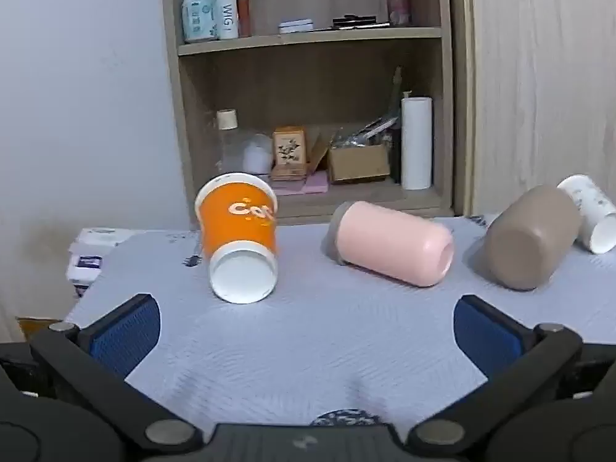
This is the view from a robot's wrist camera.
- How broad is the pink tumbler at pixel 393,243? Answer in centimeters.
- 5.6 centimeters
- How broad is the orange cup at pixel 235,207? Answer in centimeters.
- 6.7 centimeters
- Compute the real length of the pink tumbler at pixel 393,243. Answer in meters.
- 0.118 meters
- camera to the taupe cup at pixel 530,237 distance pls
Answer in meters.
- 0.341 meters
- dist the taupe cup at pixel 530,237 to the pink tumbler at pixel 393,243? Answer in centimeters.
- 11.8 centimeters
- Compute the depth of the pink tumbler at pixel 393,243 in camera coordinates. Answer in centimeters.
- 38.9 centimeters
